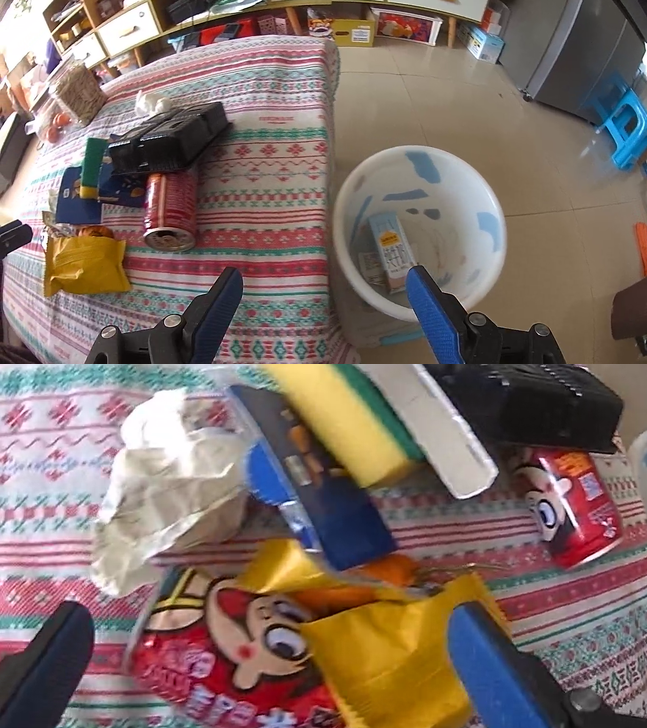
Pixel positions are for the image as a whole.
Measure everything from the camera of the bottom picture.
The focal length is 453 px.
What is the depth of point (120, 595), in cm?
16.8
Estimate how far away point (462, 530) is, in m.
0.23
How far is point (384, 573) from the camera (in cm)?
18.6
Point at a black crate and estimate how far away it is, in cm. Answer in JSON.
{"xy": [517, 392], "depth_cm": 18.6}
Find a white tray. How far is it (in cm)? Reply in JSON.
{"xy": [425, 414], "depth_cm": 19.8}
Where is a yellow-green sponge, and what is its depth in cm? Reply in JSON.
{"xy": [337, 403], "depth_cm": 19.0}
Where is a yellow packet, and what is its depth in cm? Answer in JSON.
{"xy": [392, 675], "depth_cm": 14.3}
